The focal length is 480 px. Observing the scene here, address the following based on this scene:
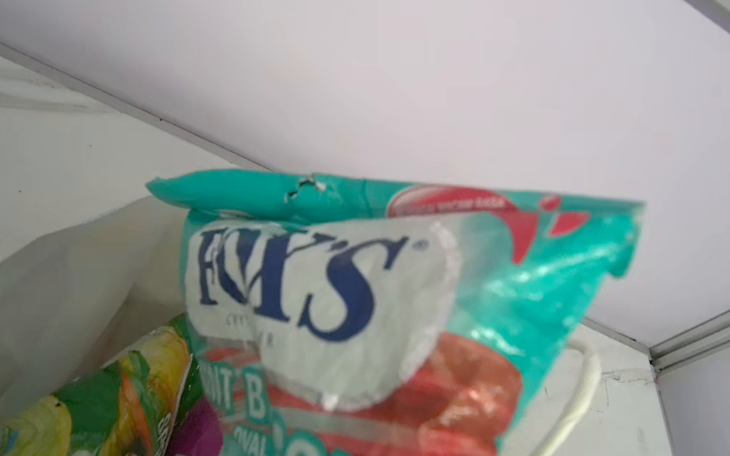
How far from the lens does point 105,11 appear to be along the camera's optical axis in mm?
493

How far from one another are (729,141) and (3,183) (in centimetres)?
71.4

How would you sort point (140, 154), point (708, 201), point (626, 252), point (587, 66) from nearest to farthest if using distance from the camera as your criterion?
point (626, 252)
point (587, 66)
point (140, 154)
point (708, 201)

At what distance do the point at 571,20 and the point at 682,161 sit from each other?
0.210 meters

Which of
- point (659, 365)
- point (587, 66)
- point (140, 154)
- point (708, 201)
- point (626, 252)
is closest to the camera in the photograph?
point (626, 252)

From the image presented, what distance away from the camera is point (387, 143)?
0.565 m

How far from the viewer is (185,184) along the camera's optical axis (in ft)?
0.336

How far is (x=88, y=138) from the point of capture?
0.499 metres

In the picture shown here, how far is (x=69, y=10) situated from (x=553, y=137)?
526 mm

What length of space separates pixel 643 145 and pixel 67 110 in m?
0.613

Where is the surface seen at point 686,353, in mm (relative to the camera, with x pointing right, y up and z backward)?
(491, -181, -745)

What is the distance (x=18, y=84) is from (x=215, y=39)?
0.211 meters

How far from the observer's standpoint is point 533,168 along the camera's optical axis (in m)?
0.563

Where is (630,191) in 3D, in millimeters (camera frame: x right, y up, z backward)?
(305, 38, -569)

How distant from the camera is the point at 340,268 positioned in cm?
6.8

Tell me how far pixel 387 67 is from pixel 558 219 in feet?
1.514

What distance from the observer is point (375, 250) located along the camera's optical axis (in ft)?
0.221

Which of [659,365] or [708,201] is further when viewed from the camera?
[659,365]

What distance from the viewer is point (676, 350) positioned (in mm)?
757

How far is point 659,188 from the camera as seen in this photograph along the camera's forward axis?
562mm

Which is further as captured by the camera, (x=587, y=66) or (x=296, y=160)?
(x=296, y=160)

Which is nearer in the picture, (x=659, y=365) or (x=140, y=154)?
(x=140, y=154)

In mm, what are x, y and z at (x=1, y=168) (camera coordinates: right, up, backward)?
(-341, 52, -439)
